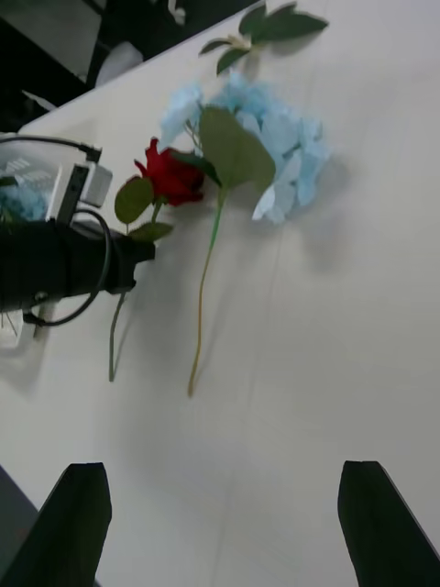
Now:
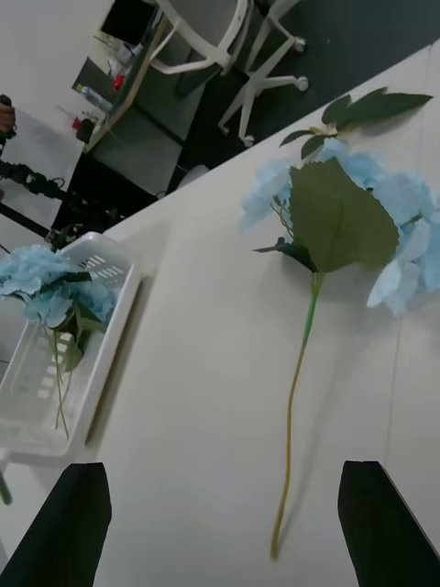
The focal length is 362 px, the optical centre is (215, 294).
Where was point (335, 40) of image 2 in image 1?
out of view
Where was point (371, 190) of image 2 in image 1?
[262, 123]
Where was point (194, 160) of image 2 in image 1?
[117, 36]
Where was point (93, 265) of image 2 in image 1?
[17, 168]
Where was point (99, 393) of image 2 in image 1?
hidden
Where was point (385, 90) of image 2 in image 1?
[294, 7]
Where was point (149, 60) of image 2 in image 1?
out of view
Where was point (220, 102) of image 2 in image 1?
out of view
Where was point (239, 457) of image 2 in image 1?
[166, 333]
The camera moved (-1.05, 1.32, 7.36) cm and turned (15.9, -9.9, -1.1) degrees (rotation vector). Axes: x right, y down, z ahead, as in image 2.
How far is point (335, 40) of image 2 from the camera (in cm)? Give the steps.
Same point in image 1: out of view, so can't triangulate
Estimated depth: about 187.1 cm
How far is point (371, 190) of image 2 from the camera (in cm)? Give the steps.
Same point in image 1: (262, 123)
Lens distortion: small
Without the rotation = (262, 123) rotated by (-15.9, 9.9, 1.1) degrees = (323, 232)
Parallax in x = 323 - 371 = -48 px
Pixels from centre = 323 - 215 = 108 px
Depth = (focal length * move right - pixels from centre * move ahead) / parallax = (362 * (-1.05) - 108 * 7.36) / (-48) = (-380.1 - 794.88) / (-48) = -1174.98 / (-48) = 24.5 cm
